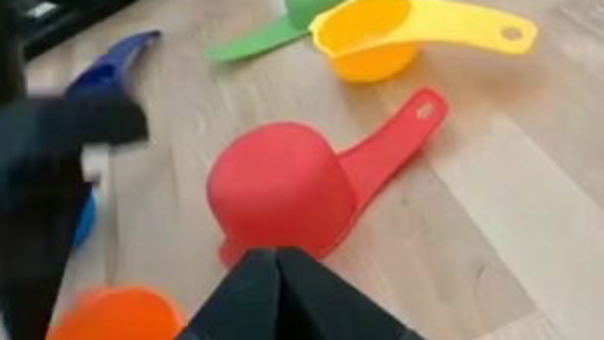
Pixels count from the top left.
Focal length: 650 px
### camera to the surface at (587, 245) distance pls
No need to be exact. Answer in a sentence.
Along the camera's viewing axis, the surface at (587, 245) is 282 mm out.

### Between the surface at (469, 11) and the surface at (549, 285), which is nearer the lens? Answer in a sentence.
Between the surface at (469, 11) and the surface at (549, 285), the nearer to the camera turns out to be the surface at (549, 285).

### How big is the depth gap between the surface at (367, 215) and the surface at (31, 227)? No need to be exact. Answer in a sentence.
Compared with the surface at (31, 227), the surface at (367, 215) is farther from the lens by 99 mm.

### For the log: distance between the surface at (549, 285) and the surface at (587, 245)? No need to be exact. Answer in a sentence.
Measured point to point, the surface at (549, 285) and the surface at (587, 245) are 25 mm apart.

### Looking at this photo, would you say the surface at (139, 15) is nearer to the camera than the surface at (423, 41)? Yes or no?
no

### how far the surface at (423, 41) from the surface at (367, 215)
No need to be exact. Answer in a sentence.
The real-world distance between the surface at (423, 41) and the surface at (367, 215) is approximately 110 mm.

